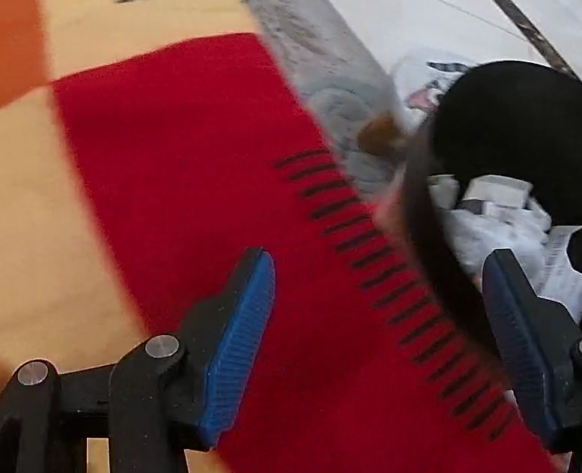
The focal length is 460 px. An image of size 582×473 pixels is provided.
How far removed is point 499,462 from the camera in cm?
13.6

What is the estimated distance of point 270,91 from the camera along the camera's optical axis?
0.189m

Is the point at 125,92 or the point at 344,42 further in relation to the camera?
the point at 344,42

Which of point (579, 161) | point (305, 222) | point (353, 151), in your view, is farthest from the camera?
point (353, 151)

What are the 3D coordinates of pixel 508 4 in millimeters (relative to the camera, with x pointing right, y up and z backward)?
(639, 683, -1140)

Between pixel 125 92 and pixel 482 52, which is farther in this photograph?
pixel 482 52

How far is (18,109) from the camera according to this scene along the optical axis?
16.5 centimetres

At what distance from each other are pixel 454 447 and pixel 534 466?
0.111 ft

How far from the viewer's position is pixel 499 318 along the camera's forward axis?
0.318 feet

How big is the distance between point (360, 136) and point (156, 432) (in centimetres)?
80.9

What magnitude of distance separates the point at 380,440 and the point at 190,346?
80mm

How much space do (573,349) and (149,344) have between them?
8.0 centimetres

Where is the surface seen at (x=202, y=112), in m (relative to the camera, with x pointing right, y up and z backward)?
(-0.036, 0.047, -0.174)

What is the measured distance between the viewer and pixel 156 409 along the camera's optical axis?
2.81 inches

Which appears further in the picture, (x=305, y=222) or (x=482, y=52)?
(x=482, y=52)

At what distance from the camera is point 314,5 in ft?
3.282

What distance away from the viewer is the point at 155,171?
15.8cm

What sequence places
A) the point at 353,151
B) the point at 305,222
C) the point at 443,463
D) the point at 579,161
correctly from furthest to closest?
1. the point at 353,151
2. the point at 579,161
3. the point at 305,222
4. the point at 443,463

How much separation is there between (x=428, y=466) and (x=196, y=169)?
12.7cm

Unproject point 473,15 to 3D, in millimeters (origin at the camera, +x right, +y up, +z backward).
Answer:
(493, 602, -1089)

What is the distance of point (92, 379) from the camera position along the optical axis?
8.3 cm

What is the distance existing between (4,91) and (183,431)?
6.63 inches

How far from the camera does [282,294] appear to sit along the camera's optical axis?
154 mm
